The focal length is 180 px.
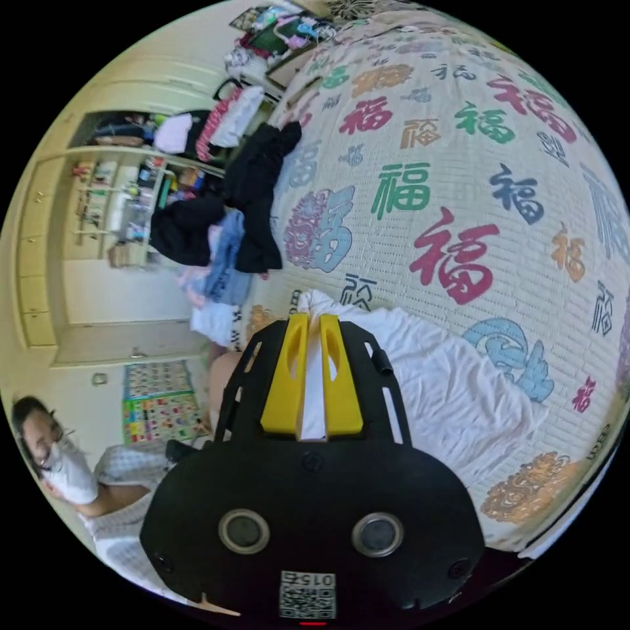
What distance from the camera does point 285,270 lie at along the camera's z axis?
39.5 centimetres

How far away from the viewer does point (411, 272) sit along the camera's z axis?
0.219 metres

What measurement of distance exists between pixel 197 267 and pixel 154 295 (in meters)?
2.294

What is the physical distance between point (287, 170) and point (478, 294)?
494 mm

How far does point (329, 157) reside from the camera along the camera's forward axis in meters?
0.297

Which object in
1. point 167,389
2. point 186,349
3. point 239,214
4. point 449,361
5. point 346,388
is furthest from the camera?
point 186,349

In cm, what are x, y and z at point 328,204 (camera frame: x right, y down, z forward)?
(2.3, -21.2, 30.7)

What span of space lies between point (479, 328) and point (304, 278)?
0.977 feet

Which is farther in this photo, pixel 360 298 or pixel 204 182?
pixel 204 182

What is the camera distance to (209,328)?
57.2cm

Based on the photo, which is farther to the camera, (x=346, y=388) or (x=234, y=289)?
(x=234, y=289)

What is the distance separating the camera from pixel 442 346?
19.1 centimetres

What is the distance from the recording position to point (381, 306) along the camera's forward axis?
0.251 m

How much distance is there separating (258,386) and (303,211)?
37.6cm

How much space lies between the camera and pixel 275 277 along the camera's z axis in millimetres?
420

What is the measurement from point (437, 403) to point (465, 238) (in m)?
0.206

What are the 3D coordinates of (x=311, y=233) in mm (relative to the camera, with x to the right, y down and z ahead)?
(-9, -164, 338)

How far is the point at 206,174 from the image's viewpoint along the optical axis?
1.339 m

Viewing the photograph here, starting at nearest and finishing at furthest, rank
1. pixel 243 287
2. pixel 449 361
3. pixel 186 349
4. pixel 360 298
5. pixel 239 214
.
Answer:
pixel 449 361 < pixel 360 298 < pixel 239 214 < pixel 243 287 < pixel 186 349

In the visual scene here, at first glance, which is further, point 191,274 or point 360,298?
point 191,274

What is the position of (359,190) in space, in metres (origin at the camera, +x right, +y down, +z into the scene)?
(0.073, -0.213, 0.260)

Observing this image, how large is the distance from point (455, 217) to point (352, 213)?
160mm

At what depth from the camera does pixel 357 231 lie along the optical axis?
10.65 inches
